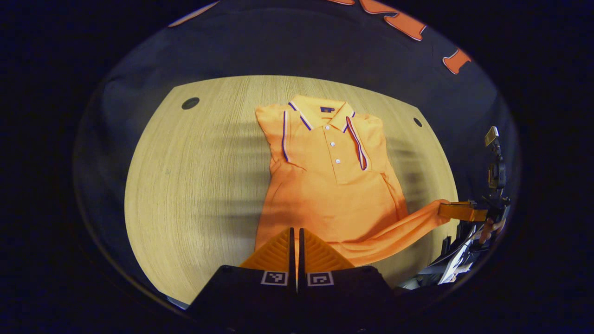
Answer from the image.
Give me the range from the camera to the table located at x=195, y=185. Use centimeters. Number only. 22.9
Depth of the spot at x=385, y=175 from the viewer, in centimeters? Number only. 29.9
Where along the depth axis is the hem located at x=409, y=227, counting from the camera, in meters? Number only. 0.229
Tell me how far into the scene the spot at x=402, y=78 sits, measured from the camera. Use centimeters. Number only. 33.4
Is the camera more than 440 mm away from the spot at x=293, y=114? No
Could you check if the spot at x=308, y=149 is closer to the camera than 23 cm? No
